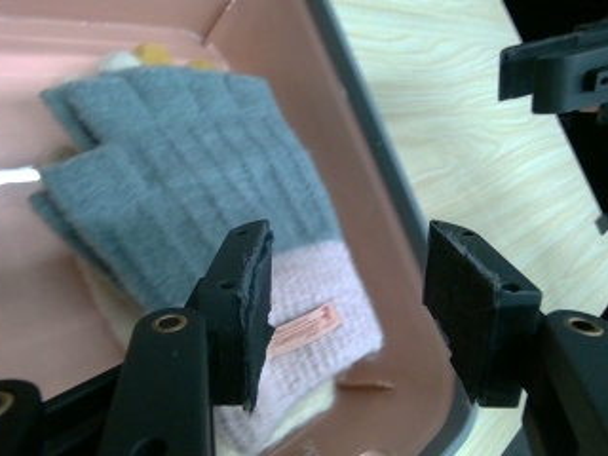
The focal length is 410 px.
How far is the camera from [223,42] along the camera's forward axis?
26.5 centimetres

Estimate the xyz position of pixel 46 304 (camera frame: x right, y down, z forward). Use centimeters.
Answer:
(-11.2, 3.3, 18.1)

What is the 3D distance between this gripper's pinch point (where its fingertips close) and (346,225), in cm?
11.8

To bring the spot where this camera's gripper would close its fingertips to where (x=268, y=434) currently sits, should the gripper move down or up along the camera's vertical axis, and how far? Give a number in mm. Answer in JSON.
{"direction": "down", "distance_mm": 61}

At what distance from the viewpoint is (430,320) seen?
8.02 inches

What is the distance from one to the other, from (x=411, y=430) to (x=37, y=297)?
178 mm

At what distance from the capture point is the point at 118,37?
23.2cm

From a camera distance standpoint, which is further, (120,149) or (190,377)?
(120,149)

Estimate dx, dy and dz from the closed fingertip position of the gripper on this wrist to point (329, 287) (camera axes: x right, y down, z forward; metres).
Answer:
(-0.002, 0.016, 0.050)

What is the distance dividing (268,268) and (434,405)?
14.2 cm

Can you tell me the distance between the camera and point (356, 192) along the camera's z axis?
22.0 centimetres

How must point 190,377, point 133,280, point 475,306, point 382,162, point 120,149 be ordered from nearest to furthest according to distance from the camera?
point 190,377 < point 475,306 < point 133,280 < point 120,149 < point 382,162

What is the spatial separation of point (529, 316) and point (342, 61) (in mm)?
171

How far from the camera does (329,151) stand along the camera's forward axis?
226 millimetres

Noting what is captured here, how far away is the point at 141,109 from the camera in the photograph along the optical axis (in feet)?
0.56

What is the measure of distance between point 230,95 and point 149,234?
0.09m

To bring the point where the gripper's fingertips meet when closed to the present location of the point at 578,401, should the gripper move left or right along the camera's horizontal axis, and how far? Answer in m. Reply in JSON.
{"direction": "right", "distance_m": 0.023}

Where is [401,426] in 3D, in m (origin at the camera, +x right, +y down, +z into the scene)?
(0.047, 0.095, 0.195)

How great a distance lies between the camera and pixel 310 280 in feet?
0.53

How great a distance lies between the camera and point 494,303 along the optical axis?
0.07 meters

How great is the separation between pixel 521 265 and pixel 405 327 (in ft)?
0.87

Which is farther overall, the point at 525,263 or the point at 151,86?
the point at 525,263

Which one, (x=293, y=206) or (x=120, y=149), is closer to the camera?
(x=120, y=149)

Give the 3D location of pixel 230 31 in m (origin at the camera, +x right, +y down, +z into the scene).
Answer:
(-0.045, -0.123, 0.258)

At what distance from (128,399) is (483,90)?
52.7cm

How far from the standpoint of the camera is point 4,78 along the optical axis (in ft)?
0.64

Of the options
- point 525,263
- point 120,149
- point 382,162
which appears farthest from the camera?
point 525,263
